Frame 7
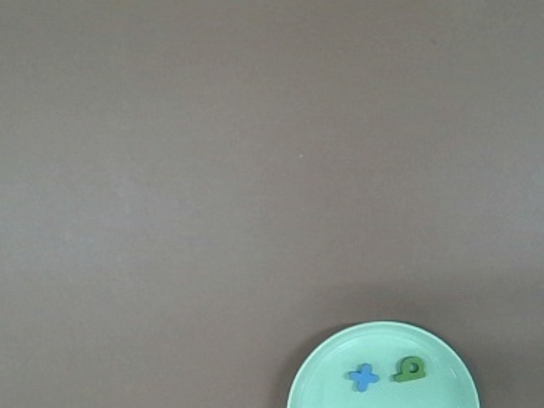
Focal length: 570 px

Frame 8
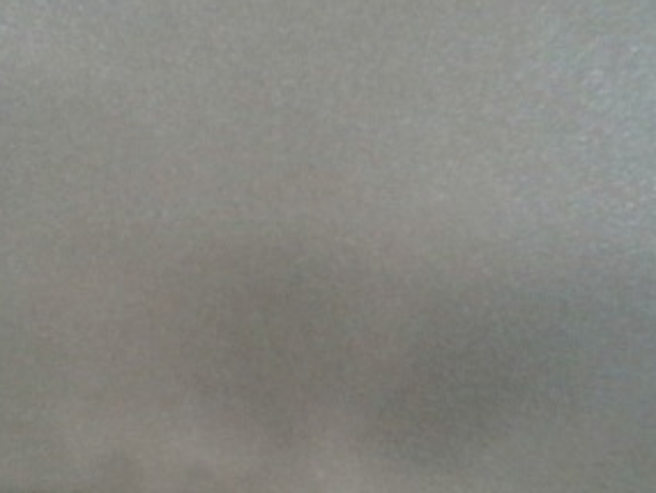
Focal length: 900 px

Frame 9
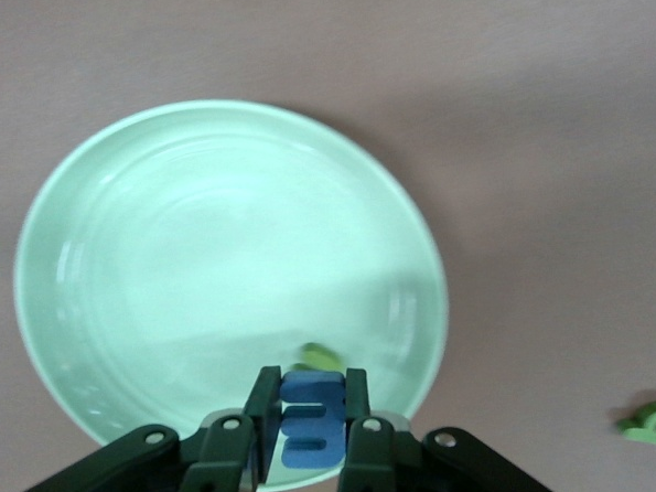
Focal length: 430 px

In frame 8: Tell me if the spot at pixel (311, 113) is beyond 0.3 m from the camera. no
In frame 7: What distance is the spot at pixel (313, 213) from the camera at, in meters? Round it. 0.62 m
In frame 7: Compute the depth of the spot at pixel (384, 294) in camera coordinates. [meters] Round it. 0.61 m
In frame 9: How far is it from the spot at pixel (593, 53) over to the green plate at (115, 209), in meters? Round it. 0.23 m
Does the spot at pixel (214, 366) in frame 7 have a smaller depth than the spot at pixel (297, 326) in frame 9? no
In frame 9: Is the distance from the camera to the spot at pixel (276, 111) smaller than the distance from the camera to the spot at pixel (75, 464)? no
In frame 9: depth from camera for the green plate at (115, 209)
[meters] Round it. 0.21 m
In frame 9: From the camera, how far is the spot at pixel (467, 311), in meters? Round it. 0.23 m
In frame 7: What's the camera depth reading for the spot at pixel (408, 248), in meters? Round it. 0.61 m
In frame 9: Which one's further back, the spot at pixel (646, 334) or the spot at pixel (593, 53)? the spot at pixel (646, 334)
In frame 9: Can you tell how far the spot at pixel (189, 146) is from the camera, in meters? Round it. 0.20 m
